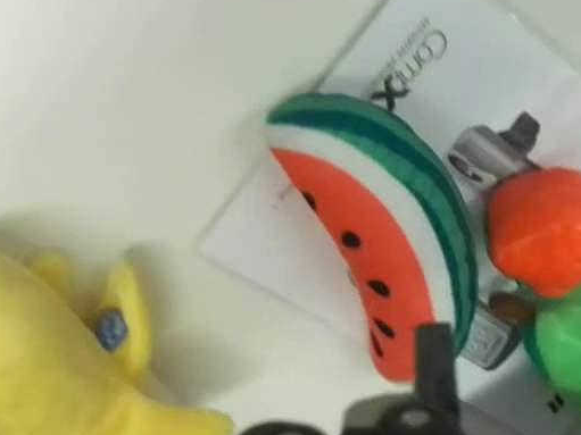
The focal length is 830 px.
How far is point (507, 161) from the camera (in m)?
0.341
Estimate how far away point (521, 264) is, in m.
0.324
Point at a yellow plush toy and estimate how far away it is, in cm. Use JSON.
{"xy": [39, 371], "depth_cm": 28.3}
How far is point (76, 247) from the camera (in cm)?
32.3
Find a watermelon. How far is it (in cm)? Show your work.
Position in the image: (367, 173)
Opposite edges: (337, 245), (455, 188)
Apparent size = √((455 - 337)² + (245 - 188)²) = 131 px
Physical size ≈ 4.8 cm
Distance from the camera = focal length · physical size / apparent size = 830 · 4.8 / 131 = 30.4 cm
